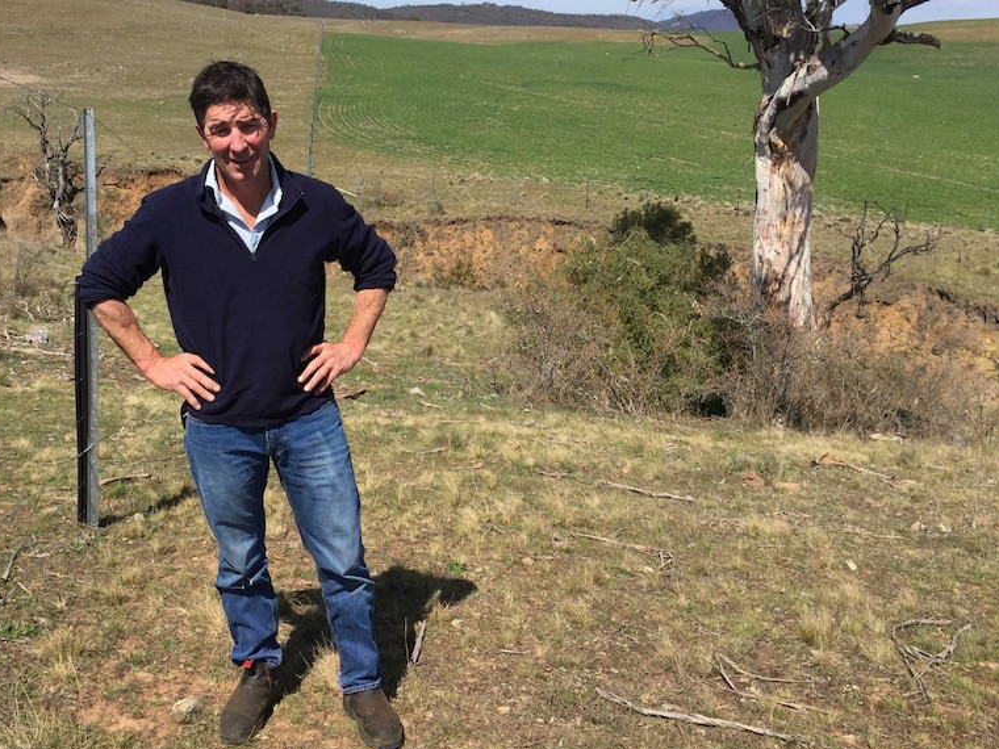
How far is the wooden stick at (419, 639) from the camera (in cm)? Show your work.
Opposite edges: (421, 620), (415, 665)
Actual size: about 20.3 cm
Apparent size = sqrt((421 - 415)^2 + (665 - 620)^2) = 45 px
Focal length: about 860 px
Depth = focal length * actual size / apparent size = 860 * 20.3 / 45 = 388.0 cm
